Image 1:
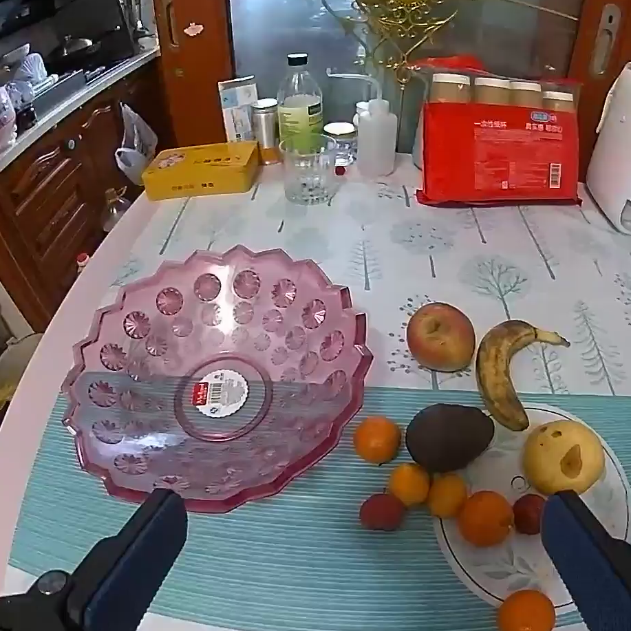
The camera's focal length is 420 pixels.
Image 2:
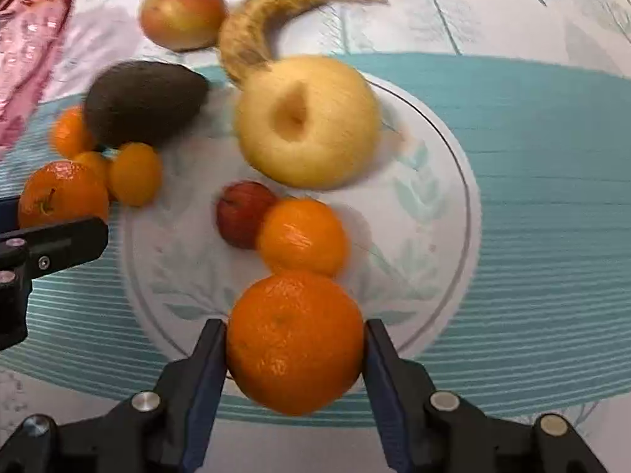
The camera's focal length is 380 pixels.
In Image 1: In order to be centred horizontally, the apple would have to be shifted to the left.
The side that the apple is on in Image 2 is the left.
